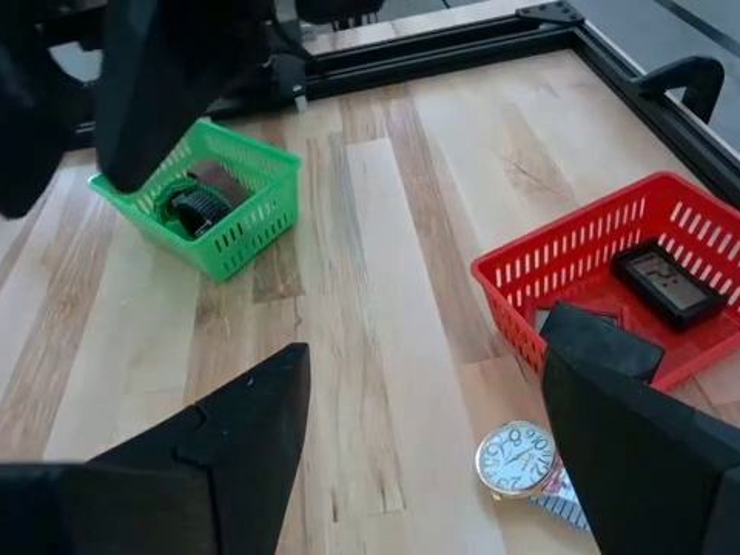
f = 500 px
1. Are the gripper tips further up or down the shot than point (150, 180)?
down
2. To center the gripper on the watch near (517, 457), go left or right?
right
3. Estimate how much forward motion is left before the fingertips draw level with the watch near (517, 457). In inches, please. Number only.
4.2
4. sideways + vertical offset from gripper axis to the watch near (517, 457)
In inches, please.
right: 2.3, down: 4.5
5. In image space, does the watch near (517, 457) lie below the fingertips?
yes
